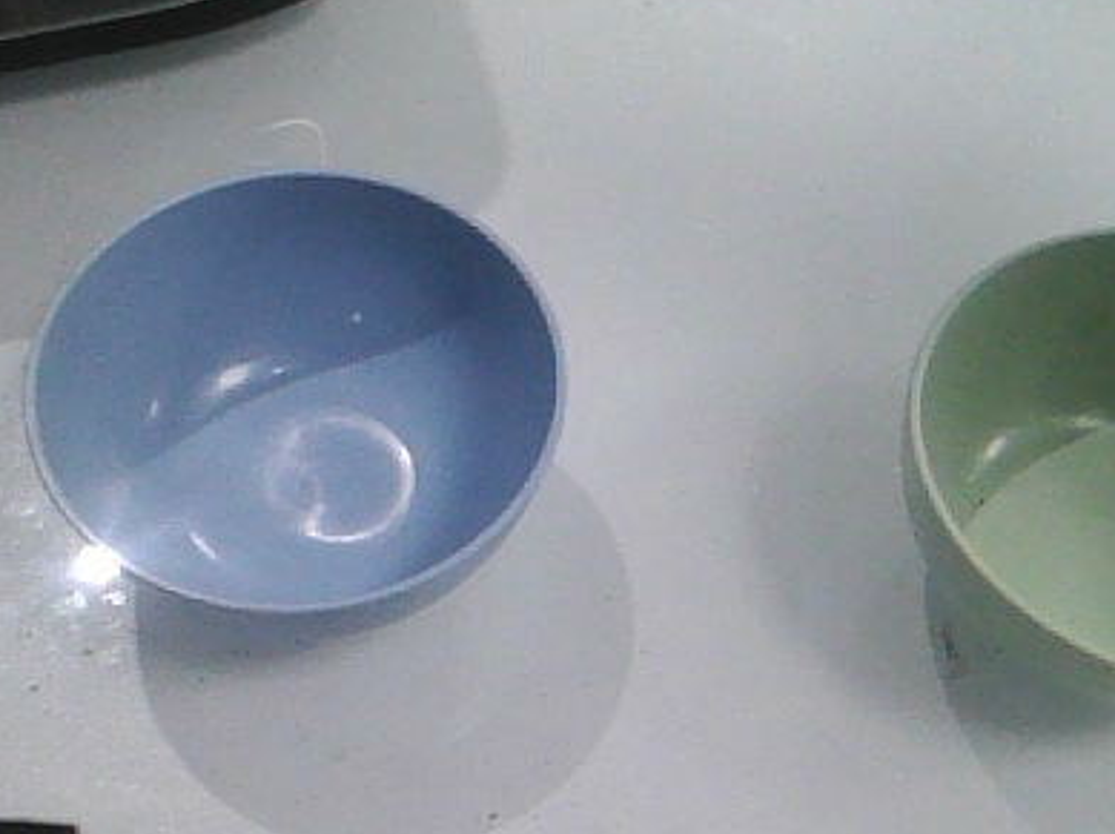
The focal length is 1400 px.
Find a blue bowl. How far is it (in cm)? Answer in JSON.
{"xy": [296, 385], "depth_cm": 41.3}
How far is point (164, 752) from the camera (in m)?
0.37
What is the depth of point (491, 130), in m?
0.47
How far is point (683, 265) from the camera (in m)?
0.44
